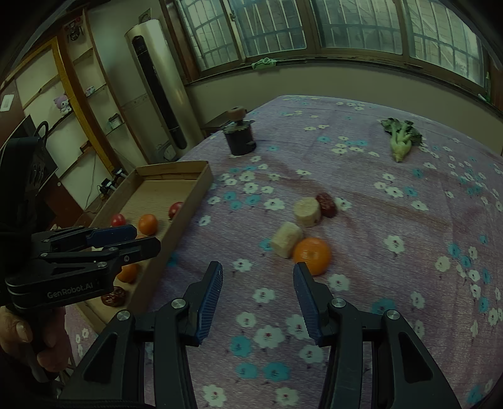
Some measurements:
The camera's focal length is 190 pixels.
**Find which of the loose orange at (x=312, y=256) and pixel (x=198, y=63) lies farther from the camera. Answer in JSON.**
{"estimate": "pixel (x=198, y=63)"}

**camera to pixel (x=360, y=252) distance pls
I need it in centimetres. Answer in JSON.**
{"estimate_cm": 18}

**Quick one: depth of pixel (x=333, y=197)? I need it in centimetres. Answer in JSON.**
{"estimate_cm": 23}

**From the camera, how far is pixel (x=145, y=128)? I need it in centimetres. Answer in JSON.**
{"estimate_cm": 172}

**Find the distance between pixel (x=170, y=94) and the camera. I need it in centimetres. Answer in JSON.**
{"estimate_cm": 142}

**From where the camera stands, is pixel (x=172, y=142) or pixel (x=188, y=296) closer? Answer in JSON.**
{"estimate": "pixel (x=188, y=296)"}

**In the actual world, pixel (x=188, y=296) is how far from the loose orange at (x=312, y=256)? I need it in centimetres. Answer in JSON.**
{"estimate_cm": 12}

